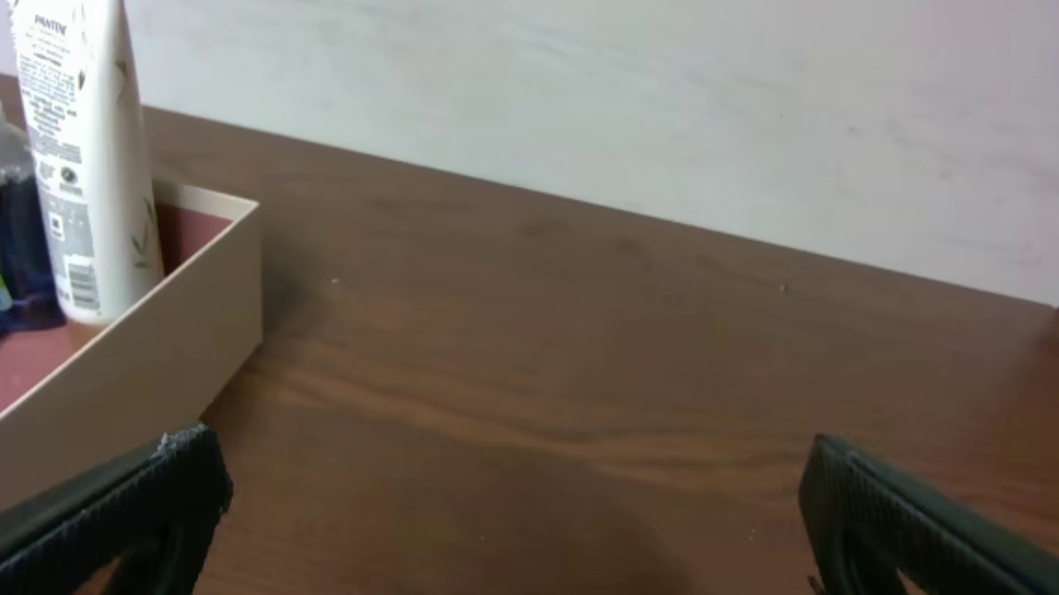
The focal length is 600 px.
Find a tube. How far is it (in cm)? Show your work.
Location: (78, 88)
Endpoints: (31, 136), (141, 119)
Apparent span = sqrt((141 - 31)^2 + (136 - 119)^2) = 111 px
Real span ≈ 4.9 cm
Depth = focal length * real span / apparent span = 600 * 4.9 / 111 = 26.5 cm
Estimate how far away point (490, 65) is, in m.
0.56
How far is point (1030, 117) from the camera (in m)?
0.53
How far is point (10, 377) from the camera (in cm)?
29.8
